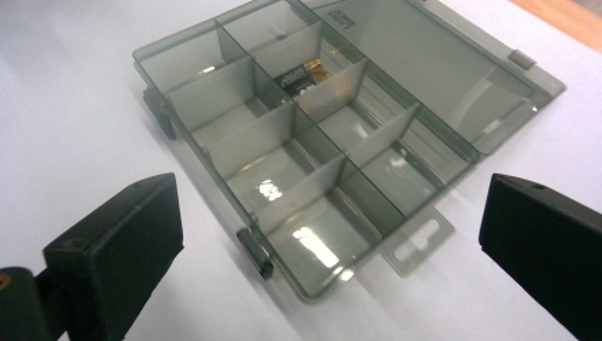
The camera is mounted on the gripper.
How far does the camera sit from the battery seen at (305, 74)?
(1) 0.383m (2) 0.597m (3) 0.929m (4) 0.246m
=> 4
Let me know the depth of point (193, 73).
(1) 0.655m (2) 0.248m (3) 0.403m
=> 2
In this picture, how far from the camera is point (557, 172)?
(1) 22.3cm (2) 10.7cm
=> 1
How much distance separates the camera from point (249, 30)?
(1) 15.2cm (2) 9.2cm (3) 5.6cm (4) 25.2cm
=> 4
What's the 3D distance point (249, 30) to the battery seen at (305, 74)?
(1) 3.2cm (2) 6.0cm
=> 2
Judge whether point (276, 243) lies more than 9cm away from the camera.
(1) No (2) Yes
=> 2
